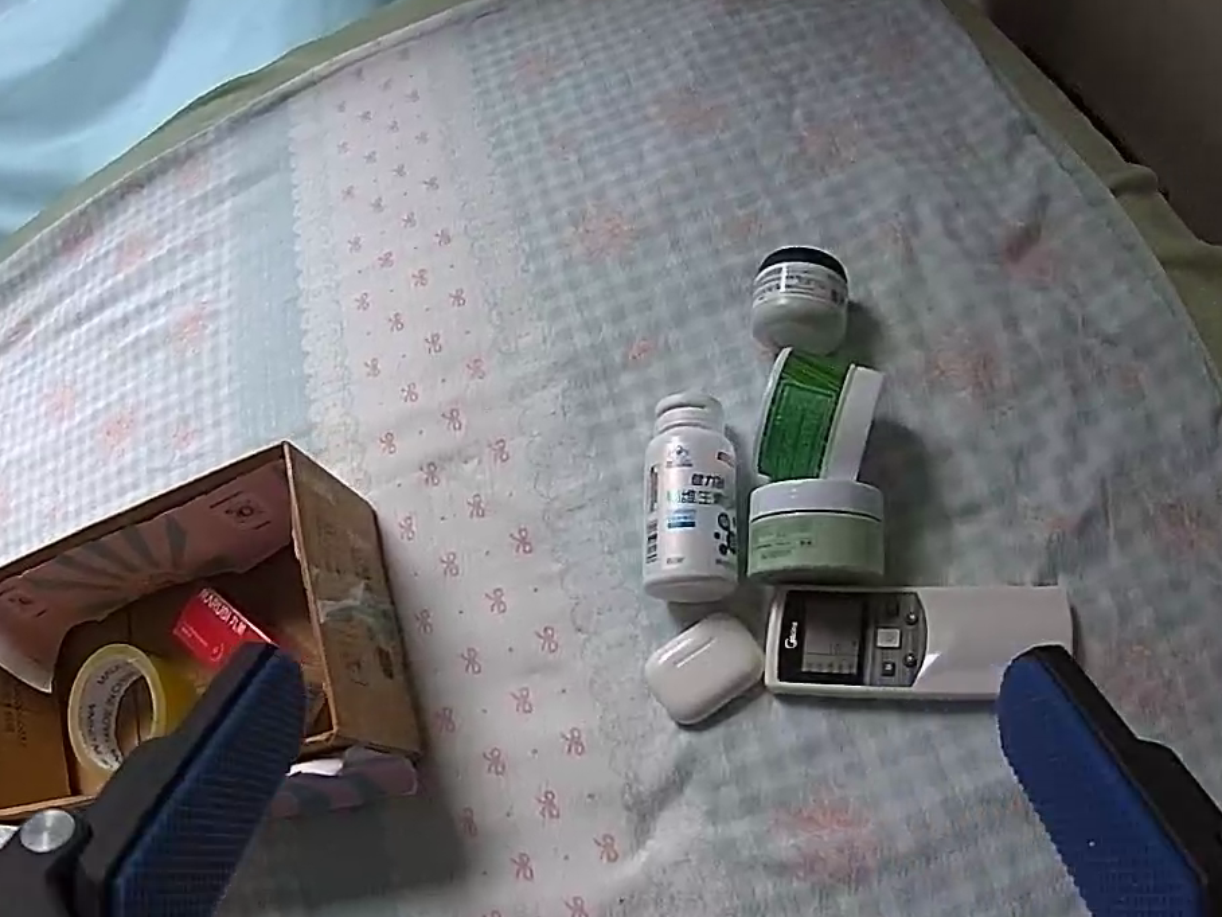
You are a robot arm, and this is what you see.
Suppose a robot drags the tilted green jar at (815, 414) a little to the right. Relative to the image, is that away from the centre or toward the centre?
away from the centre

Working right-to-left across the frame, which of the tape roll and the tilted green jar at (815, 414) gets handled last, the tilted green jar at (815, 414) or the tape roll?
the tape roll

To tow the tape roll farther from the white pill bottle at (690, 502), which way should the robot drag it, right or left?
left

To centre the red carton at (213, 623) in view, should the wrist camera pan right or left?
left

